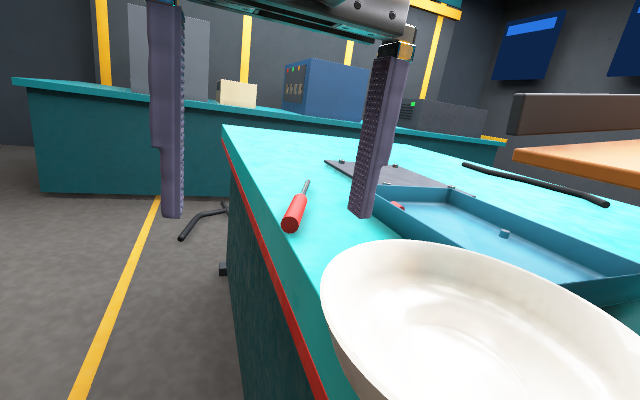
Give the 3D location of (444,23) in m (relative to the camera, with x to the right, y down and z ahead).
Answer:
(1.891, -2.680, 4.584)

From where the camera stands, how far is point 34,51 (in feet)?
11.168

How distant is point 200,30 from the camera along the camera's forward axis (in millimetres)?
2334

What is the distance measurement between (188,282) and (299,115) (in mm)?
1712

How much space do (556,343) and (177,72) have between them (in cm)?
28.7

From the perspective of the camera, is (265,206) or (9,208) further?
(9,208)

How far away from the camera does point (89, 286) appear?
1413 millimetres

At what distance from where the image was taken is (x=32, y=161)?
3110 mm

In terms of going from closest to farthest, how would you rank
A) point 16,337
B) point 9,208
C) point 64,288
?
point 16,337, point 64,288, point 9,208

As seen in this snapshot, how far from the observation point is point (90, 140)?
89.03 inches

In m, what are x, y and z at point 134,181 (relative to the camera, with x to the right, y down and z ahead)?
(-1.507, -0.150, 2.452)

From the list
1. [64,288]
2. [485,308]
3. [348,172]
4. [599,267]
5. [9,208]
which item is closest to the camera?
[485,308]

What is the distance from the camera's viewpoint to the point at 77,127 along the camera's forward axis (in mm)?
2209

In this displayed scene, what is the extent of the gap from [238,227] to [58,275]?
1.021 m

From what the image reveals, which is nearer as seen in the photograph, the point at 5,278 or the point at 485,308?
the point at 485,308

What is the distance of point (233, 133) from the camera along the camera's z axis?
1.185 metres

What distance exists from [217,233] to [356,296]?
2061 mm

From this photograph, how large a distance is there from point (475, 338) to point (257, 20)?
14.075 feet

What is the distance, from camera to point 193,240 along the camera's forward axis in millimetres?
1982

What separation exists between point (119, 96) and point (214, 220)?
3.684 feet

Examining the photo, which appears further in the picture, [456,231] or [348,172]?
[348,172]

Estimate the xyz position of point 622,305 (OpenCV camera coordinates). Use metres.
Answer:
(0.304, 0.106, 0.303)

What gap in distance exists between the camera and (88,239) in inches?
71.26
